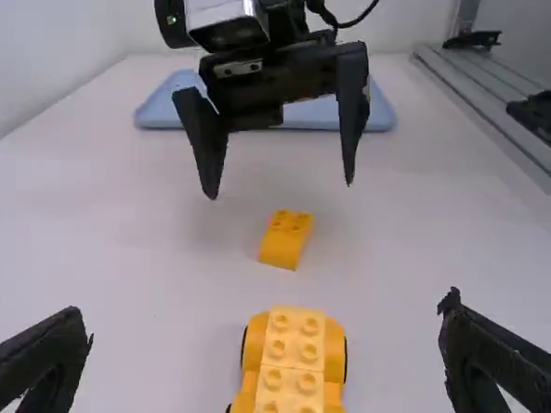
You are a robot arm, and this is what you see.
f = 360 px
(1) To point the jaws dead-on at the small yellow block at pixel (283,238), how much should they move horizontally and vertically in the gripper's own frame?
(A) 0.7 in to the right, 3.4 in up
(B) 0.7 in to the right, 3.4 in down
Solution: B
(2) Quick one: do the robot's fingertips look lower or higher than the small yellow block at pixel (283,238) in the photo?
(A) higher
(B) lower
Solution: B
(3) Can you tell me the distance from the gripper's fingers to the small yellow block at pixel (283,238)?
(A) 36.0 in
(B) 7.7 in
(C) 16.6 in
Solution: B
